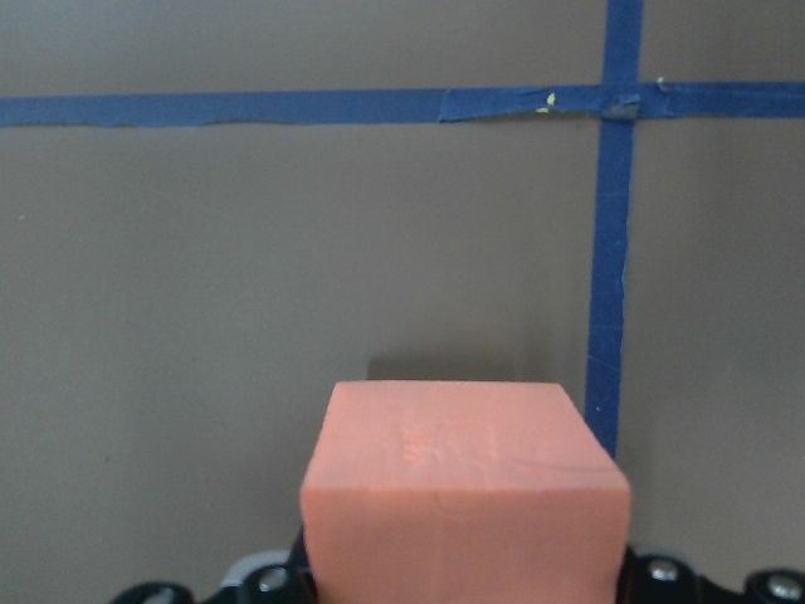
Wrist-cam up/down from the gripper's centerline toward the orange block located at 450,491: up
